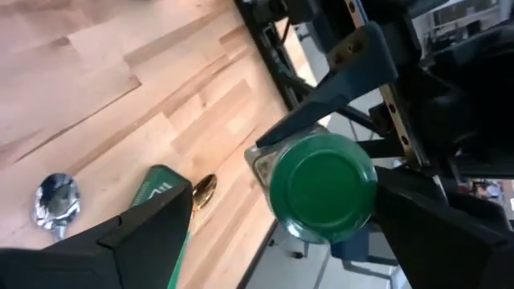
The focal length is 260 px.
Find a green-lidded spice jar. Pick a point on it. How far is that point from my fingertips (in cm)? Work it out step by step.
Where the fingertips would meet: pixel (283, 192), depth ≈ 11.0 cm
Green-lidded spice jar: pixel (315, 172), depth ≈ 10.0 cm
Forward = object depth - fingertip depth = 10.0 - 11.0 = -1.0 cm
Right of the fingertips ≈ 1.1 cm
Down from the fingertips ≈ -0.9 cm
Distance = √(forward² + right² + down²) = √((-1.0)² + 1.1² + (-0.9)²) = 1.7 cm
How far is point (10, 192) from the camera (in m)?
0.252
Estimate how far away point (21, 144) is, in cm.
26.2
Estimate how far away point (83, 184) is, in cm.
29.9
